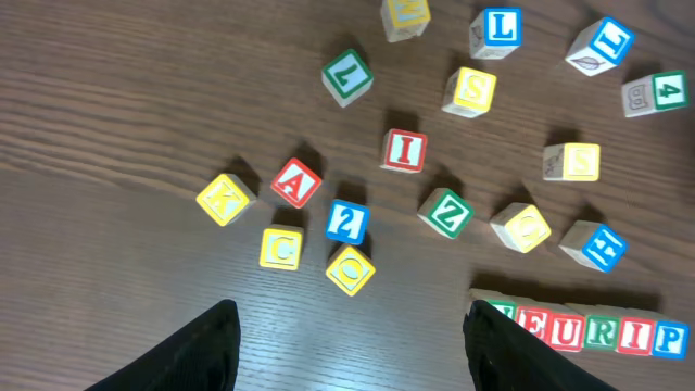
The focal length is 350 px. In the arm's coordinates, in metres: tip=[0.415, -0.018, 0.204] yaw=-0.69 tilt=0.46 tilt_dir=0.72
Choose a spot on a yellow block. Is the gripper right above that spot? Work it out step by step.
Yellow block: pixel (351, 270)
Where the gripper would land: (330, 238)
Gap right in the picture ≈ 0.016 m
Gap up in the picture ≈ -0.026 m
Picture right, in the arm's axes = (cos(yaw), sin(yaw)) = (cos(-0.69), sin(-0.69)) = (0.771, -0.637)
Picture up, in the arm's axes = (-sin(yaw), cos(yaw)) = (0.637, 0.771)
Move = gap right × picture right + gap up × picture up = 0.016 × (0.771, -0.637) + (-0.026) × (0.637, 0.771) = (-0.004, -0.030) m
Goal = tip + move = (0.415, -0.018) + (-0.004, -0.030) = (0.411, -0.048) m
Length of the move = √((-0.004)² + (-0.030)²) = 0.030 m
Lined up (within 0.02 m)? 0.030 ≥ 0.02, so no
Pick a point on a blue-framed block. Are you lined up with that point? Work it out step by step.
Blue-framed block: pixel (345, 229)
Where the gripper would land: (330, 238)
Gap right in the picture ≈ 0.012 m
Gap up in the picture ≈ 0.007 m
Picture right, in the arm's axes = (cos(yaw), sin(yaw)) = (cos(-0.69), sin(-0.69)) = (0.771, -0.637)
Picture up, in the arm's axes = (-sin(yaw), cos(yaw)) = (0.637, 0.771)
Move = gap right × picture right + gap up × picture up = 0.012 × (0.771, -0.637) + 0.007 × (0.637, 0.771) = (0.014, -0.002) m
Goal = tip + move = (0.415, -0.018) + (0.014, -0.002) = (0.429, -0.020) m
Length of the move = √(0.014² + (-0.002)²) = 0.014 m
Lined up (within 0.02 m)? 0.014 < 0.02, so yes
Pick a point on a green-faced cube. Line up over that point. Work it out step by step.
Green-faced cube: pixel (345, 74)
Where the gripper would land: (330, 238)
Gap right in the picture ≈ 0.010 m
Gap up in the picture ≈ 0.128 m
Picture right, in the arm's axes = (cos(yaw), sin(yaw)) = (cos(-0.69), sin(-0.69)) = (0.771, -0.637)
Picture up, in the arm's axes = (-sin(yaw), cos(yaw)) = (0.637, 0.771)
Move = gap right × picture right + gap up × picture up = 0.010 × (0.771, -0.637) + 0.128 × (0.637, 0.771) = (0.089, 0.092) m
Goal = tip + move = (0.415, -0.018) + (0.089, 0.092) = (0.504, 0.074) m
Length of the move = √(0.089² + 0.092²) = 0.128 m
Lined up already (within 0.02 m)? 0.128 ≥ 0.02, so no
